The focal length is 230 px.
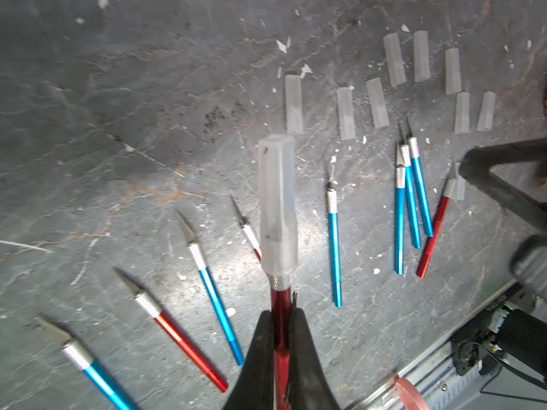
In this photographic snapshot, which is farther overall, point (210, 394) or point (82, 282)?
point (210, 394)

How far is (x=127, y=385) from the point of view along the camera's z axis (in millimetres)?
181

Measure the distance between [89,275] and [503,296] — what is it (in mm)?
525

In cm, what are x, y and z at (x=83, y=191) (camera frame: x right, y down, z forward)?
(-11.7, -0.8, 14.7)

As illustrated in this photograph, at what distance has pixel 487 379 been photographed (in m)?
0.380

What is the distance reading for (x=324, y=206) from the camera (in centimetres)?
20.8

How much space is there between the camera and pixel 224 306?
0.195 meters

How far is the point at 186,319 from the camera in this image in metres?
0.186

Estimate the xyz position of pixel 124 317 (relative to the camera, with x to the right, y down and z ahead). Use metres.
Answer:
(-0.105, 0.074, 0.170)

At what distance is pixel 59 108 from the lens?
0.135 m

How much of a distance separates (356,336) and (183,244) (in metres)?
0.210

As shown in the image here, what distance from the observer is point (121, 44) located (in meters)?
0.138

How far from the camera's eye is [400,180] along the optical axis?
0.226 m

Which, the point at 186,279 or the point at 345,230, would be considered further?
the point at 345,230

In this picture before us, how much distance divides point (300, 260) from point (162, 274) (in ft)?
0.368

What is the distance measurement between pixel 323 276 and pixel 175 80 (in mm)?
195

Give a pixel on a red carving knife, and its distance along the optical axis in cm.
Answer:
(281,302), 7.9 cm

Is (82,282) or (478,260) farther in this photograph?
(478,260)
